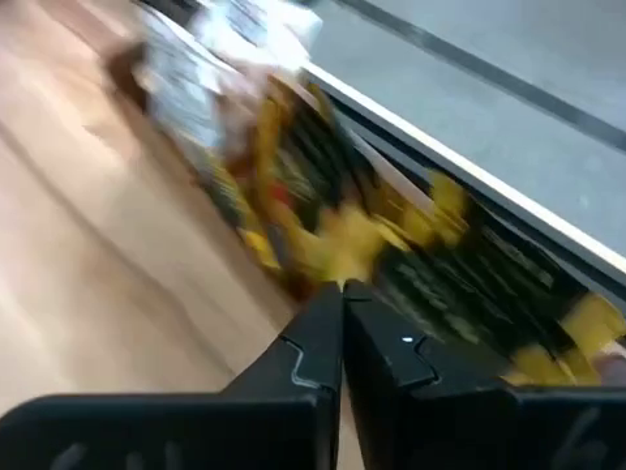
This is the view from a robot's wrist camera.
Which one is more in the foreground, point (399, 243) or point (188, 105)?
Point (399, 243)

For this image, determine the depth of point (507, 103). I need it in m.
Approx. 1.382m

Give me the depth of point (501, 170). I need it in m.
Approx. 1.243m

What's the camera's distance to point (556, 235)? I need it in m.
Approx. 0.197m

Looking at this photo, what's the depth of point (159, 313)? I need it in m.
Approx. 0.206m

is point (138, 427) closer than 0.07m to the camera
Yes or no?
Yes

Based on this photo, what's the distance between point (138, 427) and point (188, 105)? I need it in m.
Approx. 0.177m

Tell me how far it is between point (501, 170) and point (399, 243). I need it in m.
Approx. 1.234m

